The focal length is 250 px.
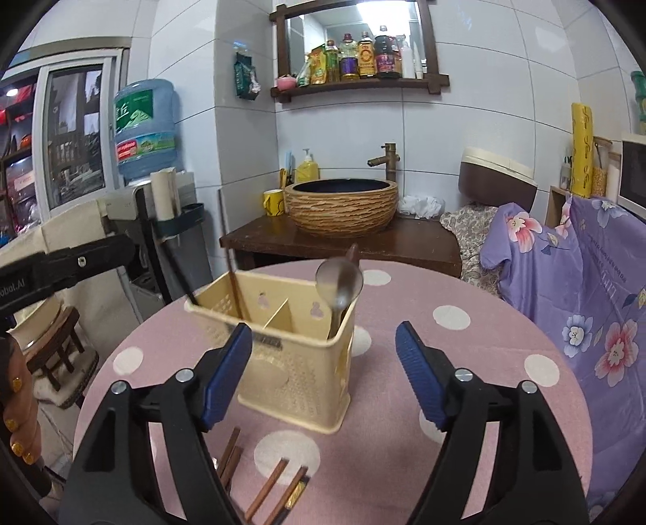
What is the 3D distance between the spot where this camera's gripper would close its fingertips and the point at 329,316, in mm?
97

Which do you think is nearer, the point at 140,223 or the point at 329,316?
the point at 329,316

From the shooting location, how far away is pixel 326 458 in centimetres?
19.4

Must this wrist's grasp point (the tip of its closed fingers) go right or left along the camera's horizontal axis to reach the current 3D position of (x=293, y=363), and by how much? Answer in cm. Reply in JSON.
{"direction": "left", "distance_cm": 2.4}

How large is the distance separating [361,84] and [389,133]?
0.773 feet

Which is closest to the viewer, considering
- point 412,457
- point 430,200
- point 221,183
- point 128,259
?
point 128,259

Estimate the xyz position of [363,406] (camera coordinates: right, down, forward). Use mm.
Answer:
(46, 170, 253)

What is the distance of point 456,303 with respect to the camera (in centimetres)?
41.6

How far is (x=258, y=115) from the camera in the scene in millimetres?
910

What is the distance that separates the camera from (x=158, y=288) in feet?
2.587

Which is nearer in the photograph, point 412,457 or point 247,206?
point 412,457

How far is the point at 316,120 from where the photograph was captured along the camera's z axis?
3.194ft

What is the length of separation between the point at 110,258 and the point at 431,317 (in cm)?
42.9

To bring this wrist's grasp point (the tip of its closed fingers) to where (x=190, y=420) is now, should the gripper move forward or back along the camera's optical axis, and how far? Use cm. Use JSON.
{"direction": "back", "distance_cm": 8.0}

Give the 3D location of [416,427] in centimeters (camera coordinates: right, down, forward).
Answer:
(10.2, 18.5, 21.6)

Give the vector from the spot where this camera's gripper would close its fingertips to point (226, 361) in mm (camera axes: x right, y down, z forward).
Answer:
(-36, -1, -51)

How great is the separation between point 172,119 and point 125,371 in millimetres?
890

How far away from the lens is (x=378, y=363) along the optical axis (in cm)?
31.4

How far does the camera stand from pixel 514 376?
24.0 centimetres

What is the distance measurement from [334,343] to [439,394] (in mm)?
99

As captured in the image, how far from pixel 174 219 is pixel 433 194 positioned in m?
0.985

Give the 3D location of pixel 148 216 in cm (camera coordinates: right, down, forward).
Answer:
(-59.7, -15.2, 68.0)

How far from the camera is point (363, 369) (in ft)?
1.005

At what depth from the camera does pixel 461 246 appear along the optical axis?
66.9 centimetres

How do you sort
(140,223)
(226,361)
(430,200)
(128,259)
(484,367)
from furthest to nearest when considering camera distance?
(430,200)
(140,223)
(484,367)
(128,259)
(226,361)

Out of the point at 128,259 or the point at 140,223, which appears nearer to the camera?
the point at 128,259

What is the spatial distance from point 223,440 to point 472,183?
0.897 meters
